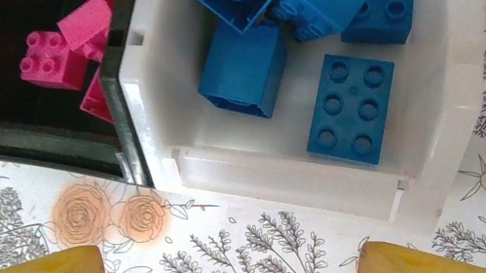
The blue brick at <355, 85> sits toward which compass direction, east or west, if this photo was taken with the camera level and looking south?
West
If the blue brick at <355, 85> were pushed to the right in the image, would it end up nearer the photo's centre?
No
